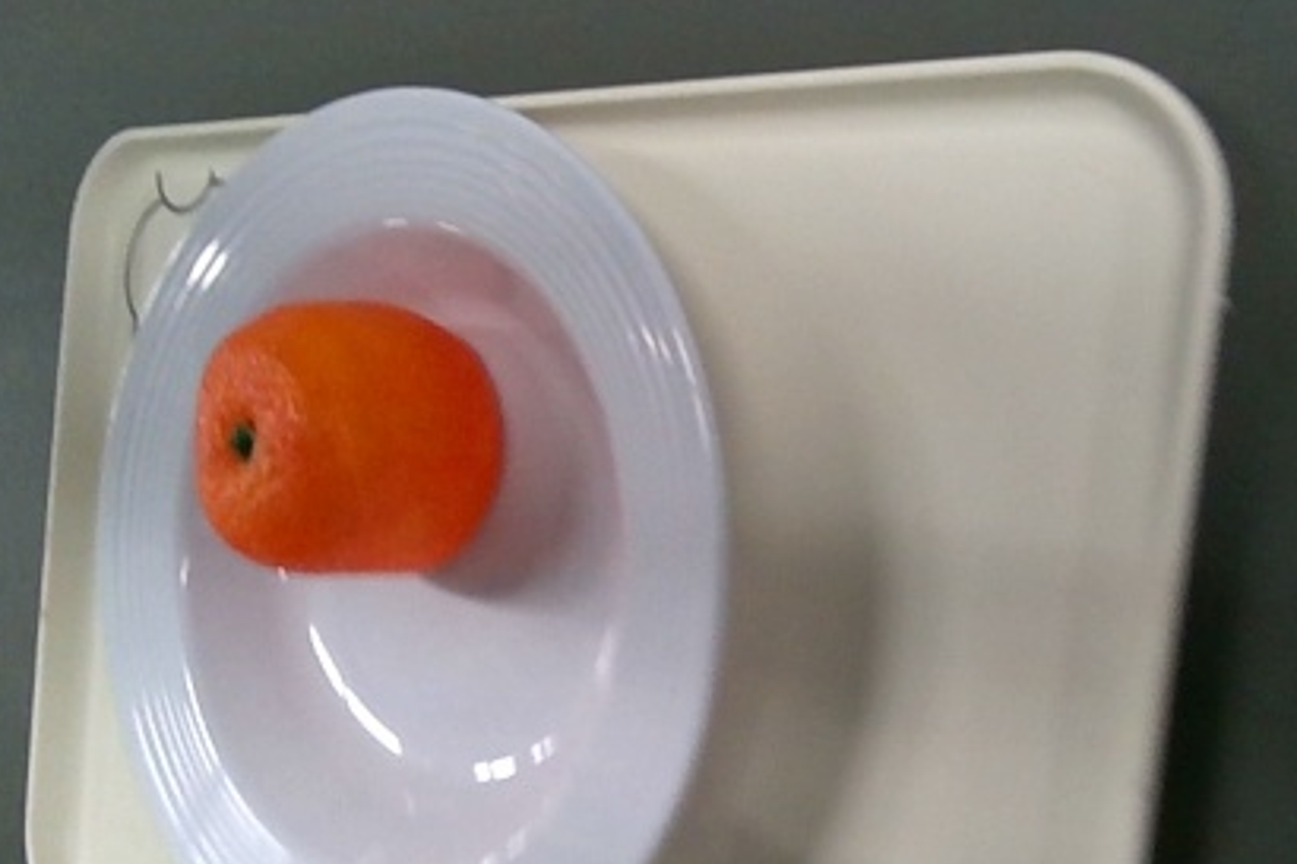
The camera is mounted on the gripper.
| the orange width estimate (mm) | 68 |
